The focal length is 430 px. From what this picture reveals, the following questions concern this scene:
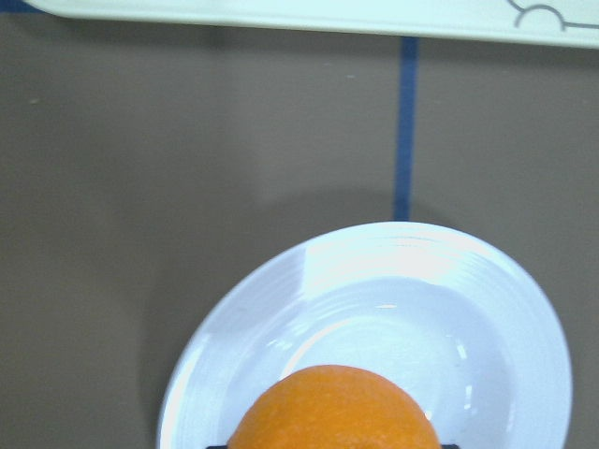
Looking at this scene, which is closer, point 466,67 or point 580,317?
point 466,67

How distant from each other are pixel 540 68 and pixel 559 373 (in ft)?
0.574

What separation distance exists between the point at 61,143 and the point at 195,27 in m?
0.090

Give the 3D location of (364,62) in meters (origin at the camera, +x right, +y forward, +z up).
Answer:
(0.035, 0.234, 0.089)

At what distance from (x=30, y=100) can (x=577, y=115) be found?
301 millimetres

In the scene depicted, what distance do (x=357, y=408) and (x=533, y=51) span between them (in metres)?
0.225

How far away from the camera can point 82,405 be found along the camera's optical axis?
0.788 feet

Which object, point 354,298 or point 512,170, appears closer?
point 354,298

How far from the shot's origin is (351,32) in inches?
8.84

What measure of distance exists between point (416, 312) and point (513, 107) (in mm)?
131

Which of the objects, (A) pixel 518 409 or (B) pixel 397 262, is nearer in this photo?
(B) pixel 397 262

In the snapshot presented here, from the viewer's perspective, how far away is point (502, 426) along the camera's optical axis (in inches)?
9.81

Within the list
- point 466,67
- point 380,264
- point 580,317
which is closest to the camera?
point 380,264

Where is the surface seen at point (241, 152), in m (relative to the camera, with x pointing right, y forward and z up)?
(-0.031, 0.233, 0.039)

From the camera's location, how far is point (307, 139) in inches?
9.30

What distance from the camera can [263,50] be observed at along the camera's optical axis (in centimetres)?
22.6

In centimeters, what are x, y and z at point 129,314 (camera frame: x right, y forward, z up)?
(-9.3, 23.6, -4.8)

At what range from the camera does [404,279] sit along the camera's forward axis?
0.744 ft

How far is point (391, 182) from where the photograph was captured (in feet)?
0.809

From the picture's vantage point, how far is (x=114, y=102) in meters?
0.220

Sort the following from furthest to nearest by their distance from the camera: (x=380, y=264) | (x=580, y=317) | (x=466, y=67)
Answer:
1. (x=580, y=317)
2. (x=466, y=67)
3. (x=380, y=264)

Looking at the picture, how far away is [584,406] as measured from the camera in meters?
0.289

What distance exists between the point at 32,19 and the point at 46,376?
184 mm
